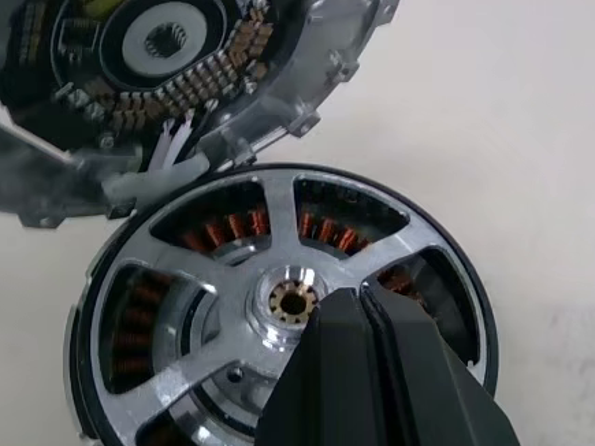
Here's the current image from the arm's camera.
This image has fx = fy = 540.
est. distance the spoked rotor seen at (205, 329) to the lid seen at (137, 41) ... 5.7 centimetres
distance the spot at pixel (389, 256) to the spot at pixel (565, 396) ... 7.5 centimetres
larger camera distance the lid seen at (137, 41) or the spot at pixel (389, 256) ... the spot at pixel (389, 256)
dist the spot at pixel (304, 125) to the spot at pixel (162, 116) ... 3.3 centimetres
